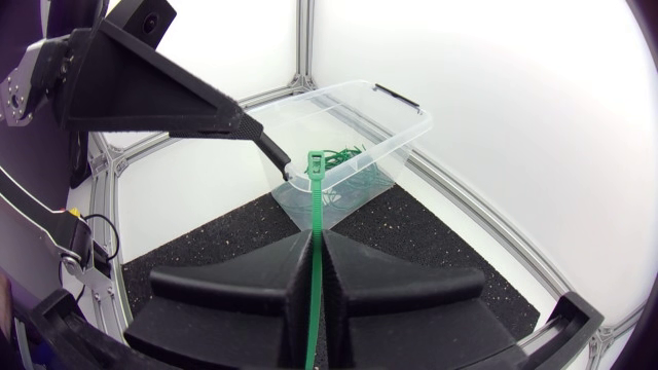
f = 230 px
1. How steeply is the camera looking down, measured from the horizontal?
45 degrees
